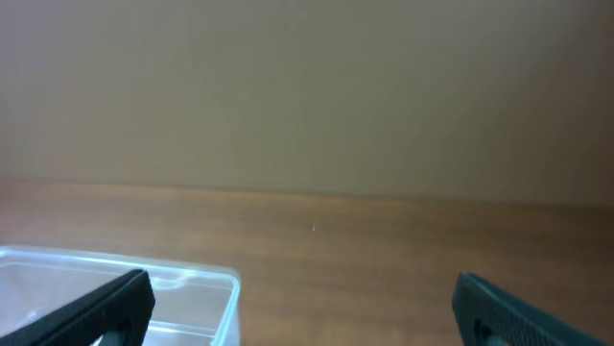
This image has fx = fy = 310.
Along the viewing direction, how far away is point [514, 299] (mm)? A rough figure will do. Write numbers in words.
Seventy-three millimetres.
Quick one: point [257, 333] or point [474, 162], which is farther out from the camera?
Point [474, 162].
Does point [41, 268] appear closer to the camera than point [588, 20] in this picture? (yes/no)
Yes.
